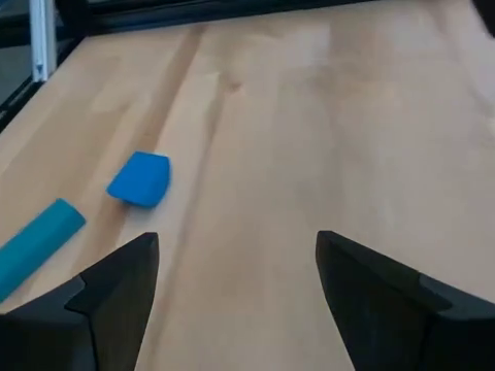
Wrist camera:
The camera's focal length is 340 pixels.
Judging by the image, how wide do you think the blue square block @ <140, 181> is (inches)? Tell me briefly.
The span of the blue square block @ <140, 181> from edge to edge is 1.3 in.
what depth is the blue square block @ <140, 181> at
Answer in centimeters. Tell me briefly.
Along the camera's viewing axis, the blue square block @ <140, 181> is 22.2 cm out.
